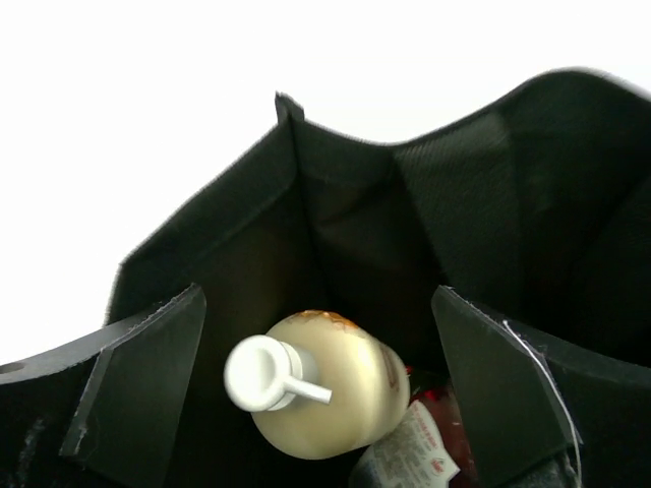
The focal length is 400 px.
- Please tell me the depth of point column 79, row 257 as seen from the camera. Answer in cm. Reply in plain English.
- The camera sees point column 79, row 257 at a depth of 30.2 cm.
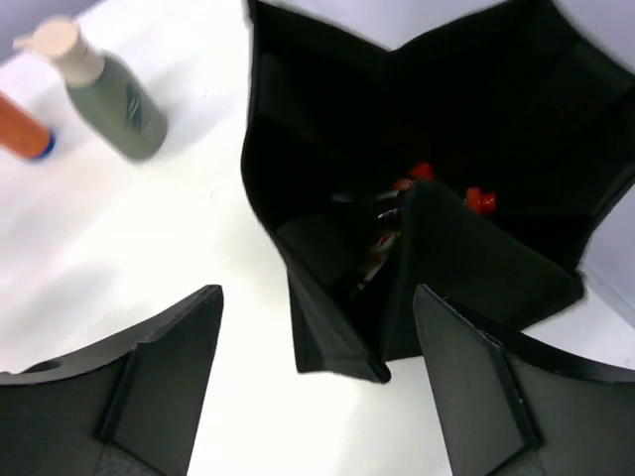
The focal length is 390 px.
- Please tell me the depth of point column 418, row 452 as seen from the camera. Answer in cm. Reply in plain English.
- The camera sees point column 418, row 452 at a depth of 42.5 cm.
